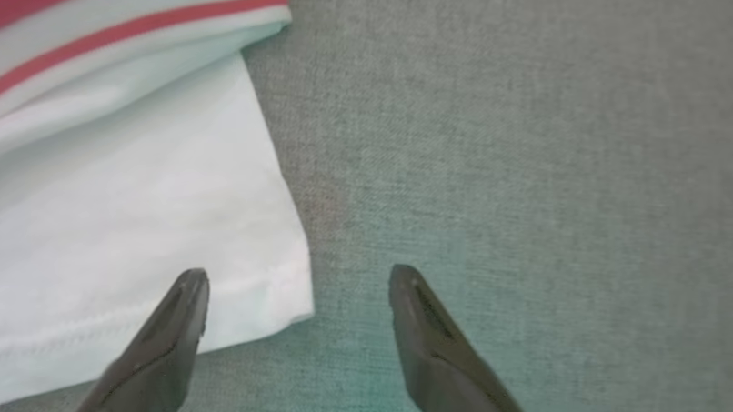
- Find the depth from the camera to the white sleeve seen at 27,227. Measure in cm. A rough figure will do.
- 11 centimetres
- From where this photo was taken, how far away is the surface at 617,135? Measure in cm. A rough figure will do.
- 16 centimetres
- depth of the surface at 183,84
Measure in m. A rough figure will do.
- 0.13 metres
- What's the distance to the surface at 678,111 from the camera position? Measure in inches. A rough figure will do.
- 7 inches
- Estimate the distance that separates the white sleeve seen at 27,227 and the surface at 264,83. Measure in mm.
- 79 millimetres
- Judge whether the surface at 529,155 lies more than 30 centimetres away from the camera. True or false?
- False
